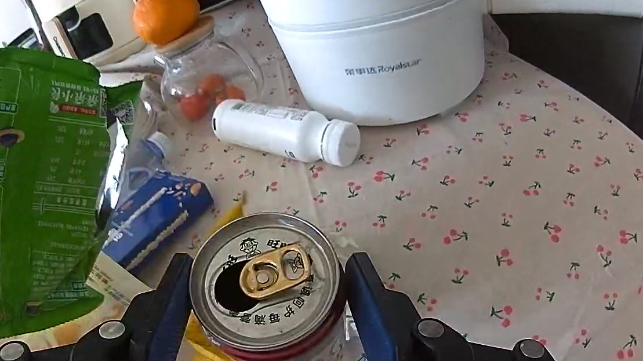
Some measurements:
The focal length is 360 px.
Query: Would nudging the camera leftward bring the cherry-print cloth at (531, 226) closer to the middle of the view?
Result: No.
Query: Taking max over x of the image's centre point and the cherry-print cloth at (531, 226), which would be picked, the centre or the object?
Result: The object.
